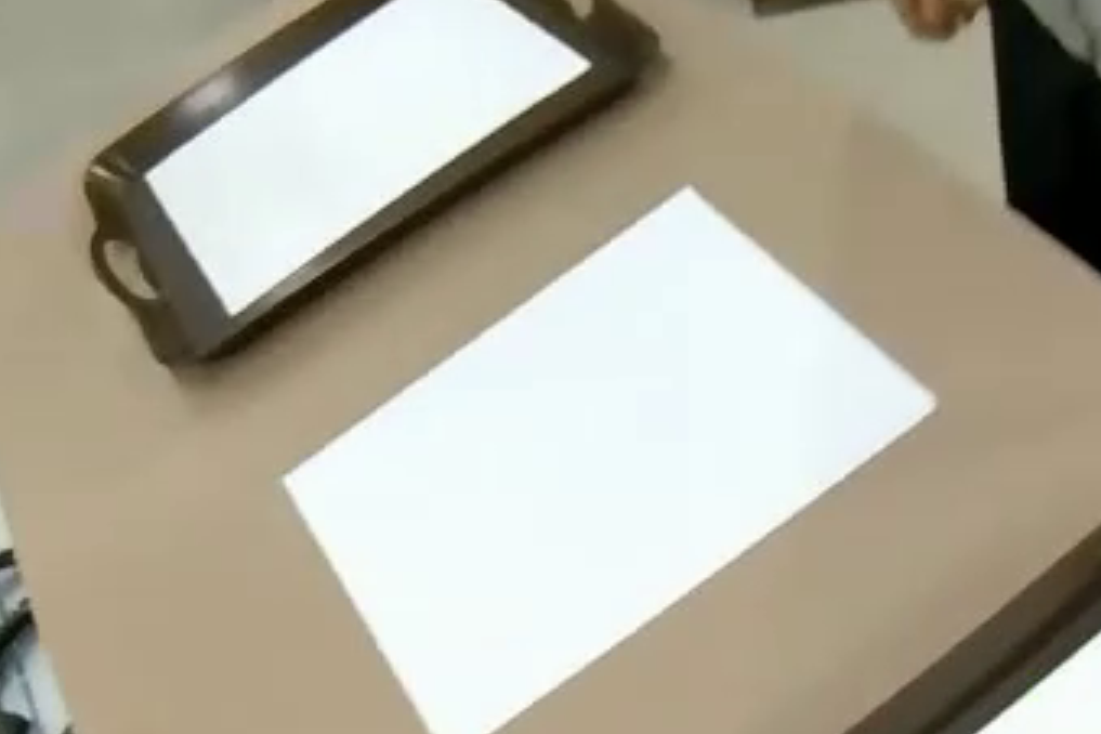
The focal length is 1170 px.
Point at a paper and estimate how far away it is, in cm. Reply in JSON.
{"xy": [670, 401], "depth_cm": 60.4}
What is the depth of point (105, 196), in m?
0.857
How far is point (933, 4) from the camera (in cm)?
80.8
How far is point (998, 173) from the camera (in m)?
1.675
